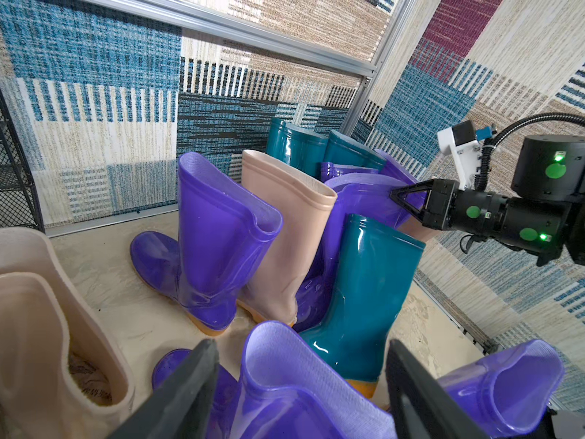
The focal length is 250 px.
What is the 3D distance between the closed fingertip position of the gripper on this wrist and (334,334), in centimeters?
34.7

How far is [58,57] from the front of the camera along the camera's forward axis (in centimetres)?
35.8

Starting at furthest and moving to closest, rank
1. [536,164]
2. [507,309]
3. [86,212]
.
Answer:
[507,309] > [86,212] > [536,164]

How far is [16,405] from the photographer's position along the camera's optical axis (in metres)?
0.225

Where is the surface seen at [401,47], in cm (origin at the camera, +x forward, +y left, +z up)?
(67.8, -31.4, 46.2)

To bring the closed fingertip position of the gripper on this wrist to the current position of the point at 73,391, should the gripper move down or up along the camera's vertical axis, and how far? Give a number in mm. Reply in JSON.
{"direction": "down", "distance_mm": 41}

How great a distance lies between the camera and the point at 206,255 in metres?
0.334

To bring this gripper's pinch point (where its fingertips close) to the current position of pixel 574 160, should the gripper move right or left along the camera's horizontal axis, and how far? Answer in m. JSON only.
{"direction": "right", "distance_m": 0.283}

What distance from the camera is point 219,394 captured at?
34.9cm

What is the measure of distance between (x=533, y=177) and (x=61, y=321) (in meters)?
0.441

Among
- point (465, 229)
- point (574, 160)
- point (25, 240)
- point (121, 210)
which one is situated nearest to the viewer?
point (25, 240)

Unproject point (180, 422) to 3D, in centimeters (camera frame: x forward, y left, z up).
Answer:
(6.4, 2.8, -4.7)

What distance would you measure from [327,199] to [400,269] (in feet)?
0.595

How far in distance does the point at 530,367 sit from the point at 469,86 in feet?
1.910

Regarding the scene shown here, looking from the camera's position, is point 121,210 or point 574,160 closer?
point 574,160

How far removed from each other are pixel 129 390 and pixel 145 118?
0.464 m

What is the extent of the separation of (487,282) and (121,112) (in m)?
0.928

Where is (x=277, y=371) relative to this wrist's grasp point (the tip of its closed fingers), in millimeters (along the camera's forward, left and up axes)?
(88, 15, -57)

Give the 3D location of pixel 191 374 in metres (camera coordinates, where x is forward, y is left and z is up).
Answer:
(0.074, 0.029, -0.042)

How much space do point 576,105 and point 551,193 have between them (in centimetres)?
39.8

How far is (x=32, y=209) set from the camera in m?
0.406

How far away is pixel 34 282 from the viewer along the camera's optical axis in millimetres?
178

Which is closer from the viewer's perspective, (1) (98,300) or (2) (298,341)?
(2) (298,341)

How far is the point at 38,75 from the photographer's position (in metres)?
0.358

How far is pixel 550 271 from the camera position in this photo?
54.9cm

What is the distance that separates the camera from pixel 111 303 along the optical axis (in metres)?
0.425
